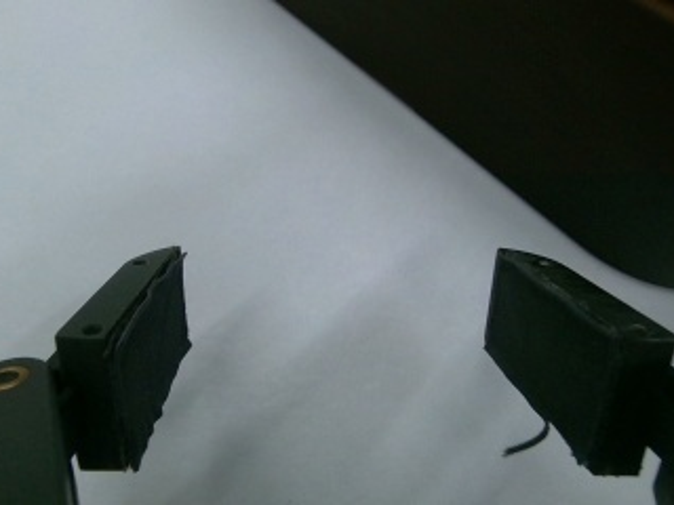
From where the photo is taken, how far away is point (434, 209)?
0.509 feet

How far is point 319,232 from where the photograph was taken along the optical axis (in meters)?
0.15

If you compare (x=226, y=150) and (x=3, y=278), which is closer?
(x=3, y=278)

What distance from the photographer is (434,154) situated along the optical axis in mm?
166

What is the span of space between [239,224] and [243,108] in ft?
0.16

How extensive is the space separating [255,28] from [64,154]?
3.63 inches

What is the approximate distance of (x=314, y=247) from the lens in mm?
143

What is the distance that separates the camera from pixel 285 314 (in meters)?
0.13

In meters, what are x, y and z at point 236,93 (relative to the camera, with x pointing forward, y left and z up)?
(0.169, 0.038, 0.060)

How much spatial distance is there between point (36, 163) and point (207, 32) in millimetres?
85

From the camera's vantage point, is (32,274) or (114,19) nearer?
(32,274)

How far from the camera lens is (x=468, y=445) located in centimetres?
12.3

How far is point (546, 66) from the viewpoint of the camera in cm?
12.9

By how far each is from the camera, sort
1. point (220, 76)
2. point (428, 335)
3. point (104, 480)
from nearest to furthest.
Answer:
point (104, 480)
point (428, 335)
point (220, 76)

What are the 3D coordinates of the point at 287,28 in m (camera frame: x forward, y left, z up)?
(0.188, 0.021, 0.093)

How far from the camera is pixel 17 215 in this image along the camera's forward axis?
0.14m

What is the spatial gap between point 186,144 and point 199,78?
32 millimetres
